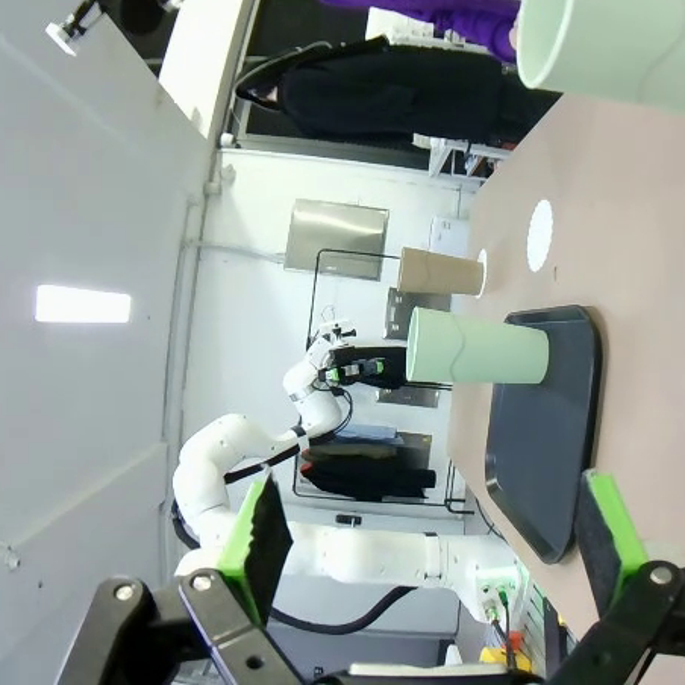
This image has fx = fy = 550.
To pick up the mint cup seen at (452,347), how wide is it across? 7.0 centimetres
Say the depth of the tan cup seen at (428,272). 100.8 centimetres
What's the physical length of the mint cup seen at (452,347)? 16.0 centimetres
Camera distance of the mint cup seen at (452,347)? 60.0 centimetres
